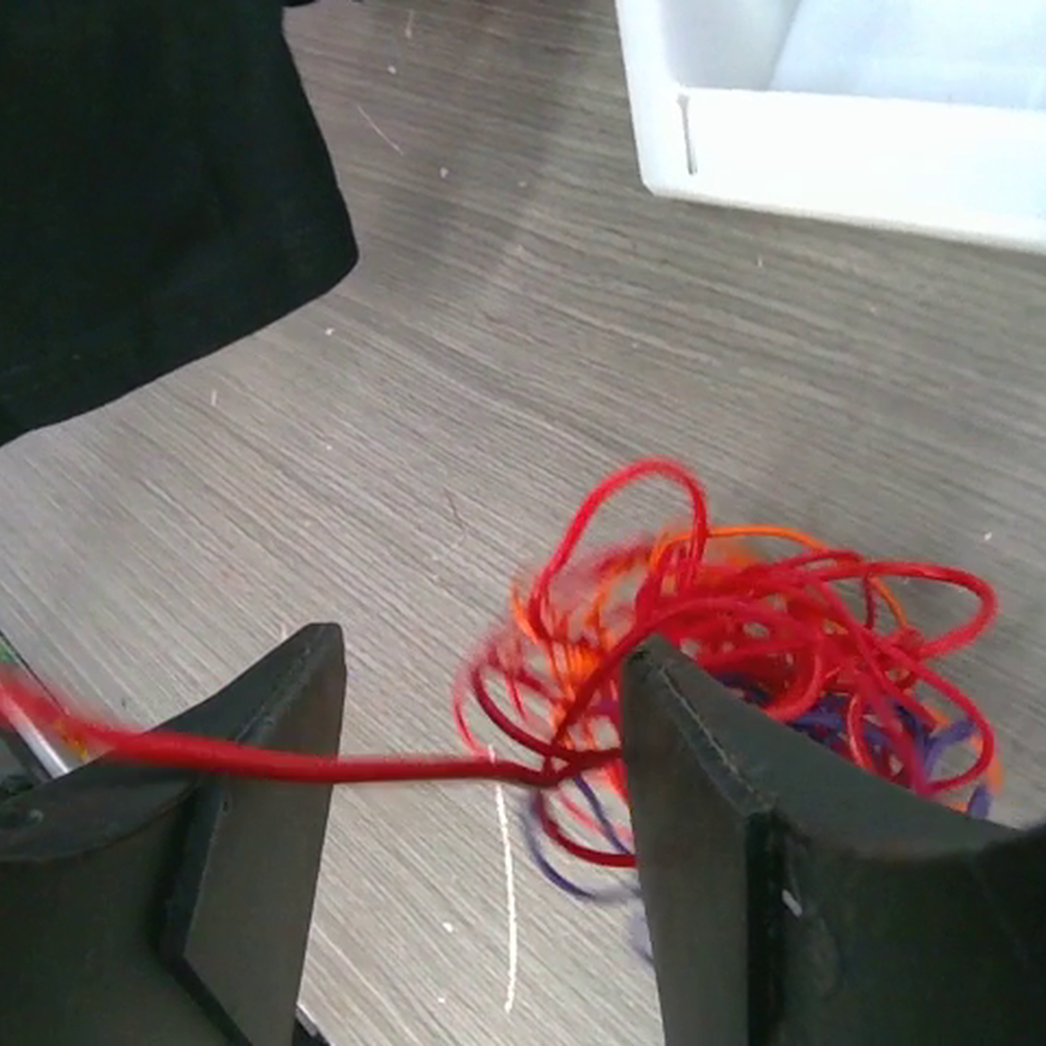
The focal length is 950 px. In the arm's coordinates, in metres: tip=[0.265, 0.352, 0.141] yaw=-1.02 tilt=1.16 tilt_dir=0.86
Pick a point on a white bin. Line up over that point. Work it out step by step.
White bin: pixel (977, 120)
Going straight down, the gripper lands at: (761, 675)
Gap right in the image ≈ 0.070 m
Gap up in the image ≈ 0.108 m
Image right, in the arm's axes = (cos(yaw), sin(yaw)) = (cos(-1.02), sin(-1.02)) = (0.523, -0.852)
Image up, in the arm's axes = (-sin(yaw), cos(yaw)) = (0.852, 0.523)
Move = gap right × image right + gap up × image up = 0.070 × (0.523, -0.852) + 0.108 × (0.852, 0.523) = (0.129, -0.003) m
Target = tip + move = (0.265, 0.352) + (0.129, -0.003) = (0.394, 0.349) m
Length of the move = √(0.129² + (-0.003)²) = 0.129 m
Lined up before moving (within 0.02 m)? 0.129 ≥ 0.02, so no
